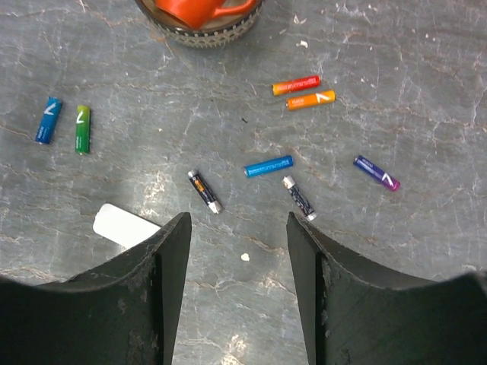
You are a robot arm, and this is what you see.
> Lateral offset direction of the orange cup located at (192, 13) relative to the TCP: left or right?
My answer: left.
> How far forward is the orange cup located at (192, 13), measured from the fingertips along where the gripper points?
Around 171 mm forward.
